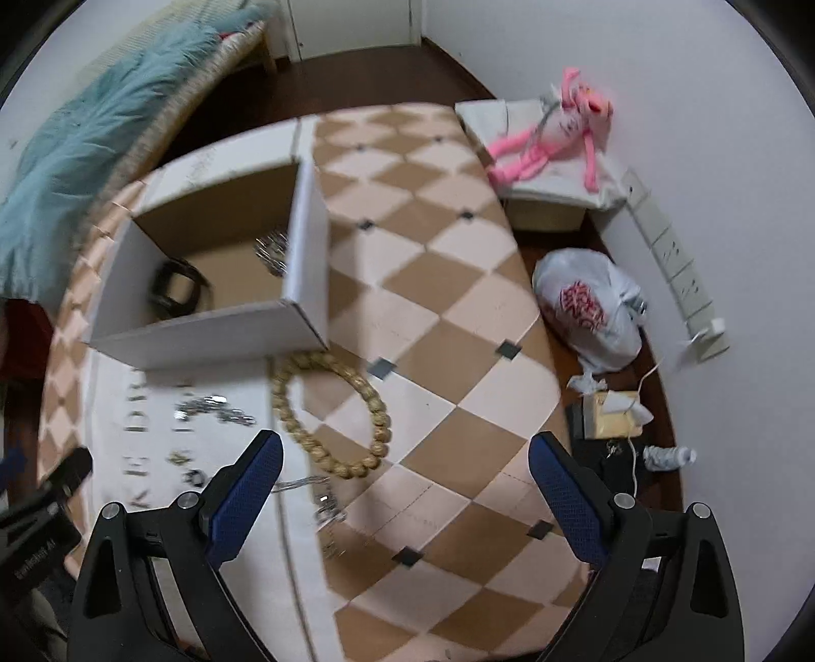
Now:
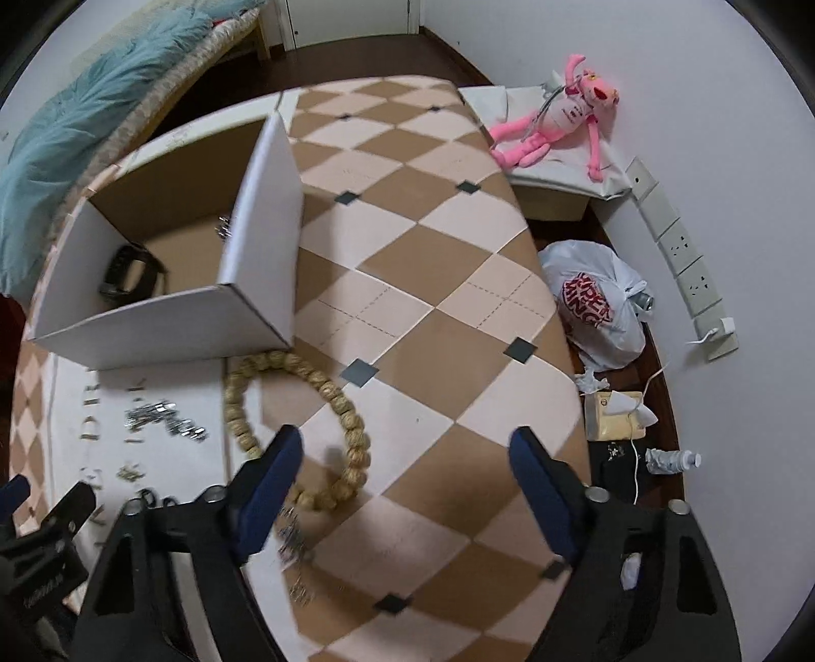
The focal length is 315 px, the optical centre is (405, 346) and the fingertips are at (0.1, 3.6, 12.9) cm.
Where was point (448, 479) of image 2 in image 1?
[452, 452]
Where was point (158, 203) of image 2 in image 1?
[199, 226]
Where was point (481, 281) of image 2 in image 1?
[478, 295]
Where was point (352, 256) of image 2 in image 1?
[372, 274]
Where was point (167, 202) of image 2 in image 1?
[208, 225]
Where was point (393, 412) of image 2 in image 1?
[408, 399]
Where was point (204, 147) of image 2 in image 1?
[245, 182]
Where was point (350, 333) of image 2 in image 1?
[373, 337]
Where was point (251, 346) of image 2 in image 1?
[295, 349]
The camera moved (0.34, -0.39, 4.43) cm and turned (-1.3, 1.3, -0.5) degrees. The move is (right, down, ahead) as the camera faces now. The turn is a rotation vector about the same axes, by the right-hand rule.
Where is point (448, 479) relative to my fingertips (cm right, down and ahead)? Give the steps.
Same point in image 1: (452, 452)
Lens distortion: too large to triangulate
Estimated depth: about 13.7 cm
Right of the camera: about 2.0 cm
Down from the camera: about 6.2 cm
Offset = (right, down, depth) - fingertips = (2.0, 6.2, 13.7) - (0.1, 3.6, 12.9) = (1.9, 2.6, 0.8) cm
Between the fingers? no
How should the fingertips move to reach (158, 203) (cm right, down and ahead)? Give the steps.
Same point in image 1: (199, 226)
Lens distortion: too large to triangulate
Estimated depth: about 16.0 cm
Right of the camera: about -18.2 cm
Down from the camera: about -10.5 cm
Offset = (right, down, depth) - fingertips = (-18.2, -10.5, 16.0) - (0.1, 3.6, 12.9) = (-18.3, -14.1, 3.1) cm
Between the fingers? no
